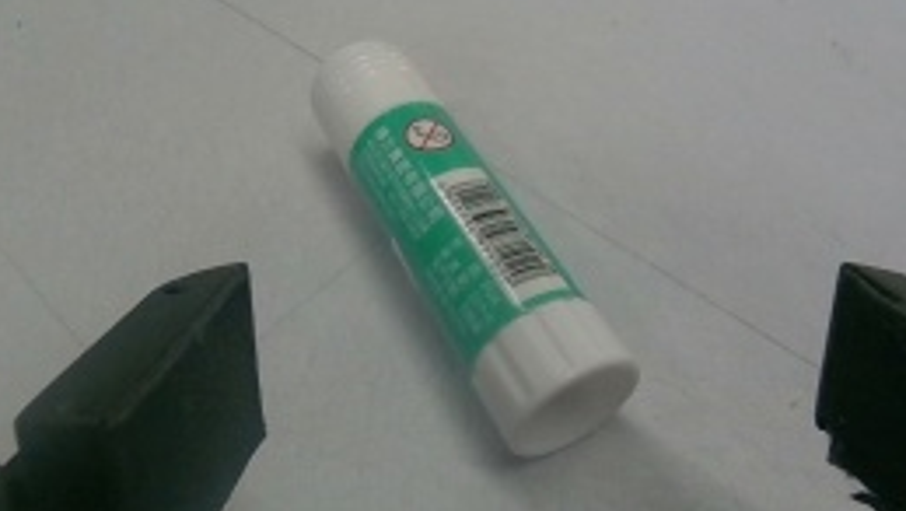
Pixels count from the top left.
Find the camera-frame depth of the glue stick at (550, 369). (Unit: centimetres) The camera is 12.0 centimetres from the glue stick at (550, 369).
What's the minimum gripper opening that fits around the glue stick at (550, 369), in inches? roughly 0.9 inches
